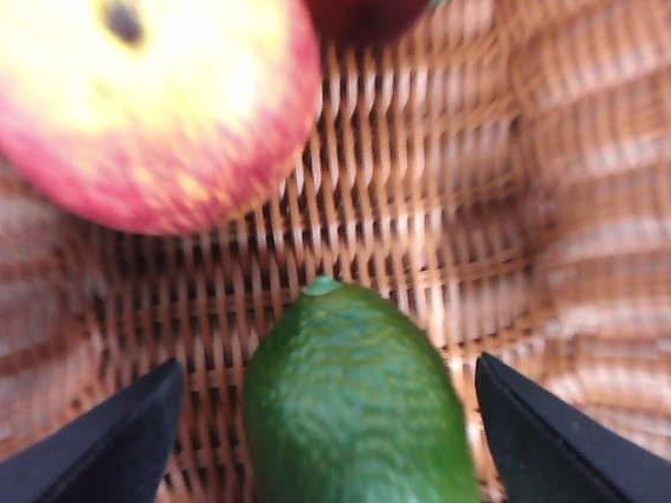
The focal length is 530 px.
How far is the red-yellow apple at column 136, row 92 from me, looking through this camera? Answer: Depth: 9.4 centimetres.
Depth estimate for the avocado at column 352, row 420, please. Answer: Maybe 11.0 centimetres.
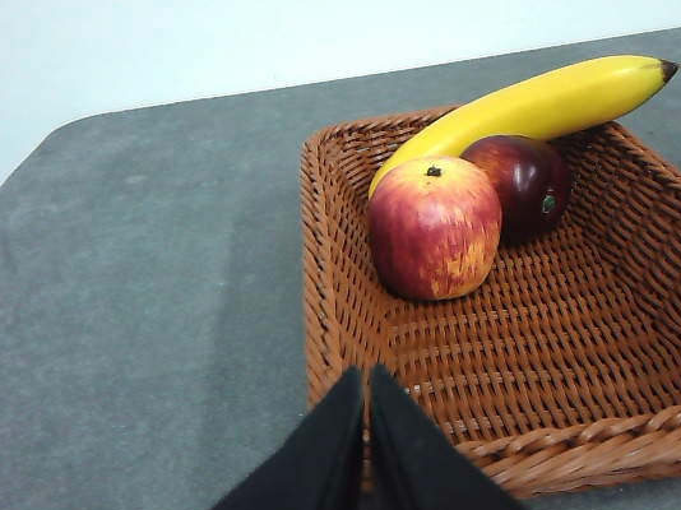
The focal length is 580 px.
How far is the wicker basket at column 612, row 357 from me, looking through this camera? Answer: Depth: 26.5 centimetres.
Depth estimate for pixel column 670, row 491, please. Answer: Maybe 21.6 centimetres.
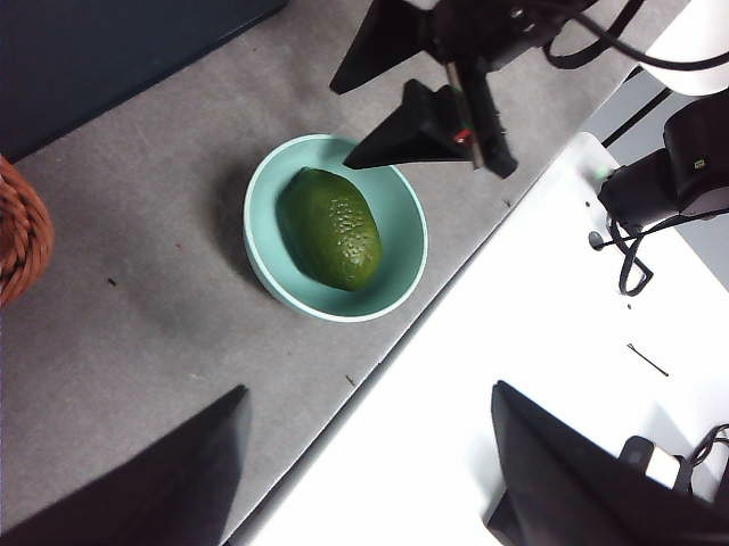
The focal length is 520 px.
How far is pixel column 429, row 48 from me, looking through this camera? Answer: Depth: 30.7 centimetres.
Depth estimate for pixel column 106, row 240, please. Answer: Maybe 30.4 centimetres.
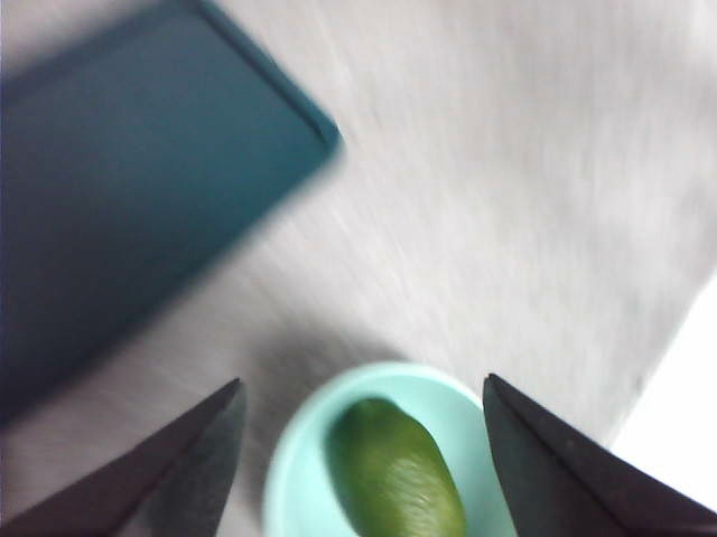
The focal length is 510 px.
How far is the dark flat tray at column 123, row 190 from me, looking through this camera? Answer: Depth: 28.4 centimetres.
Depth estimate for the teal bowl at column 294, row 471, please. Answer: Maybe 25.6 centimetres.
